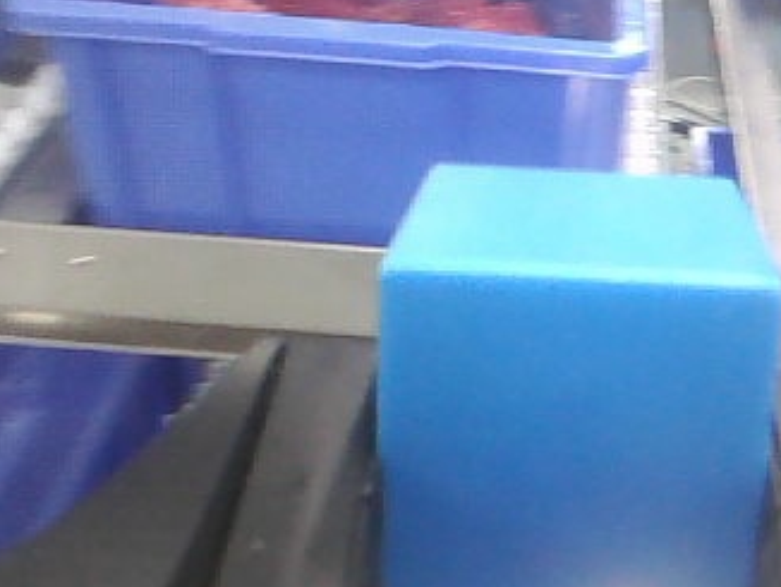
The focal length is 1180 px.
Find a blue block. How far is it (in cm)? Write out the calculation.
Pixel: (578, 389)
Endpoints: (380, 393), (772, 406)
Span in pixels = sqrt((772 - 380)^2 + (406 - 393)^2) = 392 px
Real span ≈ 3.4 cm
Distance = focal length * real span / span in pixels = 1180 * 3.4 / 392 = 10.2 cm
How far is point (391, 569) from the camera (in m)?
0.112
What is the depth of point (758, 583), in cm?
10.6
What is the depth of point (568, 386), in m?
0.102
